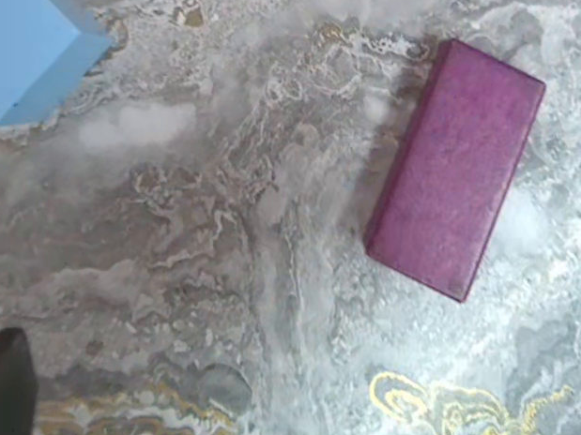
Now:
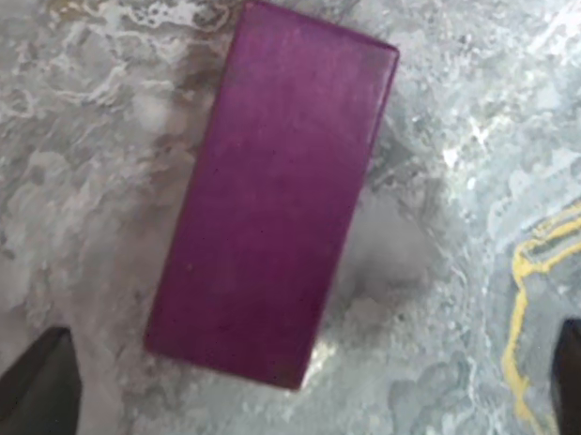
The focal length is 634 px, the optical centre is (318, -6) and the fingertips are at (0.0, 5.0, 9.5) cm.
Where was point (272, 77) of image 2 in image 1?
[465, 88]
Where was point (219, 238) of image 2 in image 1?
[419, 189]
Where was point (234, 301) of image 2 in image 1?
[428, 231]
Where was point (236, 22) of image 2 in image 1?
[438, 55]
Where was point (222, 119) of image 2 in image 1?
[430, 110]
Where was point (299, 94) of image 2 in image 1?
[481, 102]
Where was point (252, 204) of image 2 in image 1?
[444, 169]
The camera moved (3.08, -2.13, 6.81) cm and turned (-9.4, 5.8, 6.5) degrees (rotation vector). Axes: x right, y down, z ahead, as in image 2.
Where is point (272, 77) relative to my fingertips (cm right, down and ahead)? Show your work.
Match in image 1: (465, 88)
Lens distortion: small
With the camera's turn undone = (465, 88) rotated by (9.4, -5.8, -6.5) degrees = (401, -30)
Shift in x = 401 - 272 = 129 px
Pixels from centre = 401 - 318 = 83 px
Depth = (focal length * move right - pixels from centre * move ahead) / shift = (634 * 3.08 - 83 * 6.81) / 129 = (1952.72 - 565.23) / 129 = 1387.49 / 129 = 10.8 cm
Right of the camera = (x - centre x) * depth / focal length = (272 - 318) * 10.8 / 634 = -0.8 cm
Down from the camera = (y - centre y) * depth / focal length = (77 - (-6)) * 10.8 / 634 = 1.4 cm
From the fingertips = (right, down, depth) - fingertips = (-0.8, 1.4, 10.8) - (0.0, 5.0, 9.5) = (-0.8, -3.6, 1.3) cm
Is that point where the fingertips would close? no
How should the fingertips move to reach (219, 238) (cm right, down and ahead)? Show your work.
Match in image 1: (419, 189)
Lens distortion: small
With the camera's turn undone = (419, 189) rotated by (9.4, -5.8, -6.5) degrees = (366, 70)
Shift in y = 70 - 238 = -168 px
Pixels from centre = 70 - (-6) = 76 px
Depth = (focal length * move down - pixels from centre * move ahead) / shift = (634 * (-2.13) - 76 * 6.81) / (-168) = (-1350.42 - 517.56) / (-168) = -1867.98 / (-168) = 11.1 cm
Right of the camera ≈ -1.7 cm
Down from the camera ≈ 4.0 cm
From the fingertips = (right, down, depth) - fingertips = (-1.7, 4.0, 11.1) - (0.0, 5.0, 9.5) = (-1.7, -1.0, 1.6) cm
Is that point where the fingertips would close? no
